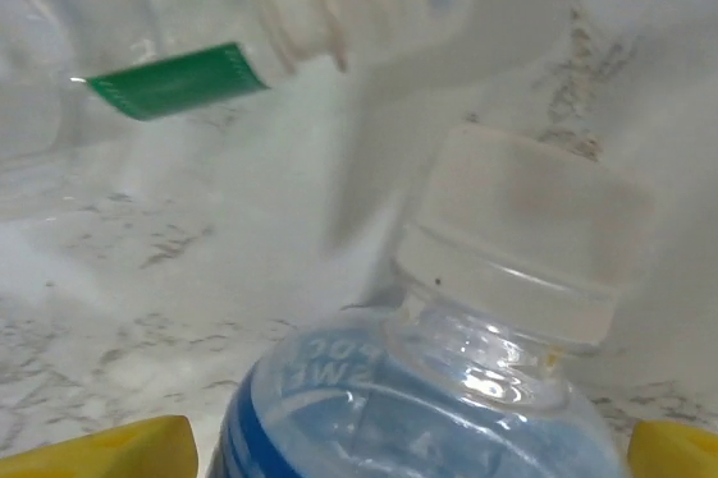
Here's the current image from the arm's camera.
**Question:** If this photo were printed on clear film and viewed from the front, would the green-labelled bottle at pixel [167, 82] be on the right or left of the blue-labelled bottle at pixel [422, 454]?
**Answer:** Left

**Question:** If y increases upward from the bottom of the image, is the y of the blue-labelled bottle at pixel [422, 454] minus the y of the green-labelled bottle at pixel [167, 82] negative or positive?
**Answer:** Negative

**Question:** If this image were shown on a transparent display and viewed from its front, is the green-labelled bottle at pixel [167, 82] to the left or right of the blue-labelled bottle at pixel [422, 454]?
**Answer:** Left

